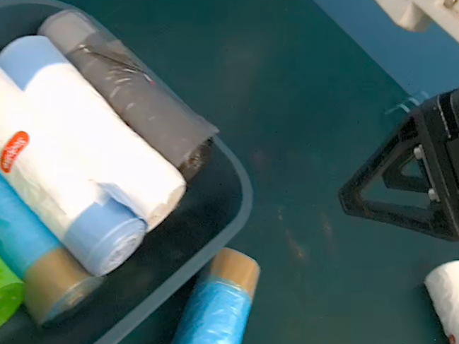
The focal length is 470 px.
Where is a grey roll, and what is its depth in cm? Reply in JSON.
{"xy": [154, 112], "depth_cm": 32.9}
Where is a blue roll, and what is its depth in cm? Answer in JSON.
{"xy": [59, 283], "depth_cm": 28.3}
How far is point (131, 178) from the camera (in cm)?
30.0
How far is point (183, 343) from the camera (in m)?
0.305
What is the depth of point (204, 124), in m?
0.340
